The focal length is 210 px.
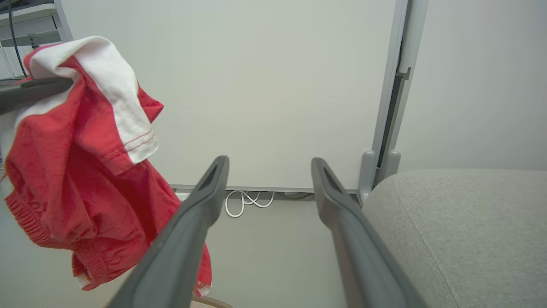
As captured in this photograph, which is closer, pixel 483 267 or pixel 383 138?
pixel 483 267

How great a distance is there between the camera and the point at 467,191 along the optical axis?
313 mm

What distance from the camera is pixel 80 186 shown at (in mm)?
167

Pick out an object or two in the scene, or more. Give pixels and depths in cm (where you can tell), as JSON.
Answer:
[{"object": "lifted garment", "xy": [85, 171], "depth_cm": 16.9}, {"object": "white cable", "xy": [243, 203]}]

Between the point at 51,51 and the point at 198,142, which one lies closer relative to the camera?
the point at 51,51

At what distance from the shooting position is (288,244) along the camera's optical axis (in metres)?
0.67

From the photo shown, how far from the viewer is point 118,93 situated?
151 mm

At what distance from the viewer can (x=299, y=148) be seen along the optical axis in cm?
71.5

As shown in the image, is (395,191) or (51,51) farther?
(395,191)

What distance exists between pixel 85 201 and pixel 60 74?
0.330 feet

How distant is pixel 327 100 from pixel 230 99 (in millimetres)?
302

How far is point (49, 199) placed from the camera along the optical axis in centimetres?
14.4

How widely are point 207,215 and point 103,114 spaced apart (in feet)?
0.44

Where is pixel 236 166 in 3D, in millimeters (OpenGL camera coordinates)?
(-131, -50, -779)

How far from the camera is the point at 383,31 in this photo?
0.53 metres

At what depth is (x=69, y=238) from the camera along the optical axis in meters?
0.16

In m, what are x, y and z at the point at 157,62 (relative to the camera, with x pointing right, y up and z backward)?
(-0.351, 0.280, -0.636)

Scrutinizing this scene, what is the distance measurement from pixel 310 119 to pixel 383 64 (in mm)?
250
